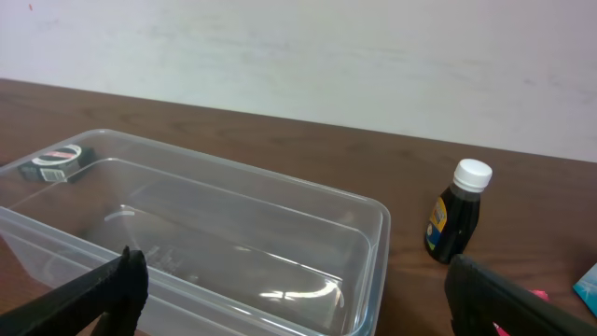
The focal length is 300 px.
the white cap at (x=473, y=175) left or right of hand - Right.
end effector to the white cap at (x=473, y=175) axial - 7.0 inches.
